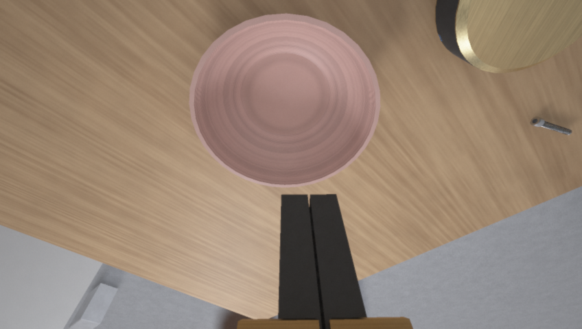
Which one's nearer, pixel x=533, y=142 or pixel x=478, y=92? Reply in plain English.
Comparing how far pixel x=533, y=142 and pixel x=478, y=92 are from the camera, the nearer is pixel x=478, y=92.
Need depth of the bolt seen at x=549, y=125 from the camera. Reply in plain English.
The camera is separated from the bolt seen at x=549, y=125 by 21.9 cm.
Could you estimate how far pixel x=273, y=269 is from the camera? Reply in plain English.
The range from the camera to pixel x=273, y=269 is 37.1 cm.
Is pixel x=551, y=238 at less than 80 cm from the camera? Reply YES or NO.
NO
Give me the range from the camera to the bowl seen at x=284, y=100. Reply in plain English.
The range from the camera to the bowl seen at x=284, y=100 is 20.4 cm.
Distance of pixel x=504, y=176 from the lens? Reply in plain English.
In camera coordinates, pixel x=504, y=176 has a depth of 26.3 cm.
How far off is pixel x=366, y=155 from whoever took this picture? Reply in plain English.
Looking through the camera, pixel x=366, y=155 is about 24.4 cm away.
